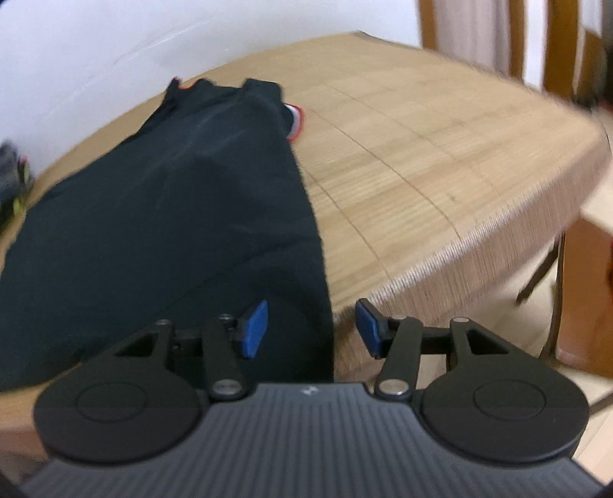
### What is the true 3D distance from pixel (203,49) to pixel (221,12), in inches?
Somewhere around 4.8 in.

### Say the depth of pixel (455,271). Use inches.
I'd say 7.5 in.

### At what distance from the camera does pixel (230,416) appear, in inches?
Around 1.9 in.

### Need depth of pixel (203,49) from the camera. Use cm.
61.8 cm.

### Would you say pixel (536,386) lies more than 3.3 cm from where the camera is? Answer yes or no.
yes

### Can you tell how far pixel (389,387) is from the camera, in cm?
5.8 cm or so.

